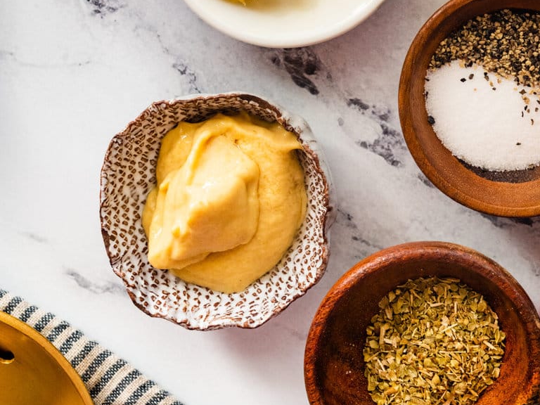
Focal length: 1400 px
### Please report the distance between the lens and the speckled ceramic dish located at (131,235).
41cm

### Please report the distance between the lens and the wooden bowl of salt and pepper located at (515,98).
40cm

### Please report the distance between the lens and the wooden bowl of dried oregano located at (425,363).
41cm

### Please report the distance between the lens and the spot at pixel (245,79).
43cm

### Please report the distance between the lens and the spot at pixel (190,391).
43cm

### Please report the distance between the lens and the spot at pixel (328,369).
40cm

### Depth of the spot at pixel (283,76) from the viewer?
42cm

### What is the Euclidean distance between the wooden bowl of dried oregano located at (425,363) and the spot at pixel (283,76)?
9cm

